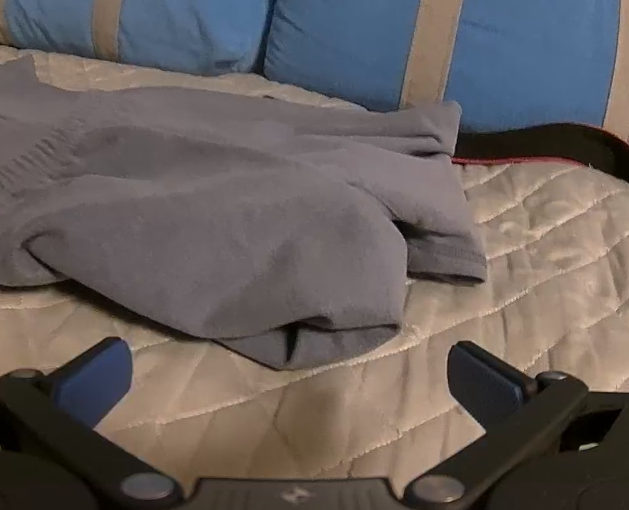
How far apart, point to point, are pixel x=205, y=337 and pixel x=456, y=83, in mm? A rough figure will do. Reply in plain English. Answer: 389 mm or so.
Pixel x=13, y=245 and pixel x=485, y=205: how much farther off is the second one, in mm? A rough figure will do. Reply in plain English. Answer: Depth difference is 180 mm.
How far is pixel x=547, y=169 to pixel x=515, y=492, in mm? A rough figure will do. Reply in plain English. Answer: About 420 mm apart.
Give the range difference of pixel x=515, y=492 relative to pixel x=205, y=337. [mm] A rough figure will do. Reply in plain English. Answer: -158 mm.
